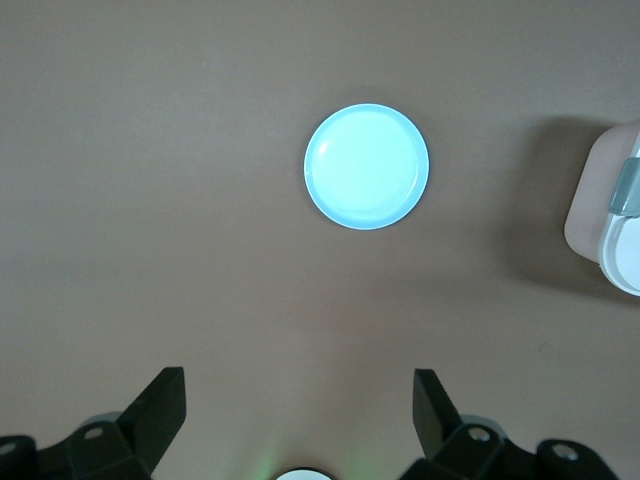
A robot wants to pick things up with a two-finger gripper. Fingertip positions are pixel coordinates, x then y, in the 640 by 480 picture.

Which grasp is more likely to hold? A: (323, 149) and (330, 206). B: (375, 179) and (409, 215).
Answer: B

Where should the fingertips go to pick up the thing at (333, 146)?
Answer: [[302, 169], [361, 169]]

